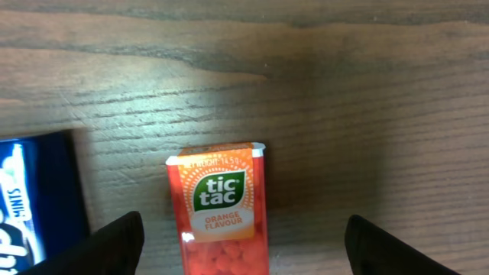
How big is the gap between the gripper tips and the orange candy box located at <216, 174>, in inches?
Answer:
It measures 0.9 in.
